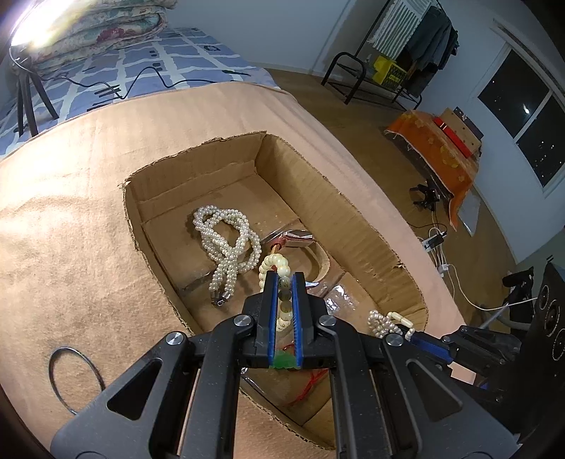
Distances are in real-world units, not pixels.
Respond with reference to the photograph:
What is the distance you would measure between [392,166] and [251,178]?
1.190 metres

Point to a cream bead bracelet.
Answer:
[273,263]

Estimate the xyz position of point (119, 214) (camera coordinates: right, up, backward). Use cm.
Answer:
(-17.1, 0.8, -18.1)

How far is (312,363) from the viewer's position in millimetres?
65

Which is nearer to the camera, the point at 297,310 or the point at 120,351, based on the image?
the point at 297,310

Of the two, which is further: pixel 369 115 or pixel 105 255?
pixel 369 115

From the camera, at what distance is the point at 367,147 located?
3.913 feet

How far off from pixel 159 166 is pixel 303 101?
1.350 m

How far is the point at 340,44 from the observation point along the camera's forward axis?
58.57 inches

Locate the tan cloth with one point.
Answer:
[71, 211]

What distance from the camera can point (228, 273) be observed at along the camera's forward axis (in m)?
0.175

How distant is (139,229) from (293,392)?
0.184m

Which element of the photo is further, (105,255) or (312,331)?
(105,255)

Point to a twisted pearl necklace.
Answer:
(226, 243)

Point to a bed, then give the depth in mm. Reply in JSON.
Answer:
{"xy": [159, 63], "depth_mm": 422}

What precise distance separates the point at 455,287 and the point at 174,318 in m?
1.200

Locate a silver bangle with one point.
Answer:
[76, 378]

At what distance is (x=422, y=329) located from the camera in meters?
0.154

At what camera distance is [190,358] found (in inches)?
2.47

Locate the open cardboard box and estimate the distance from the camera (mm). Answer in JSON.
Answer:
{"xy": [338, 208], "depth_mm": 215}

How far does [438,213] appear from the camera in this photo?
42.87 inches

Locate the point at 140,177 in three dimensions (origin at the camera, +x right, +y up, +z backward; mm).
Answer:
(-116, 37, -148)

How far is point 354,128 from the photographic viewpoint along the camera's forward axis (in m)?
1.271
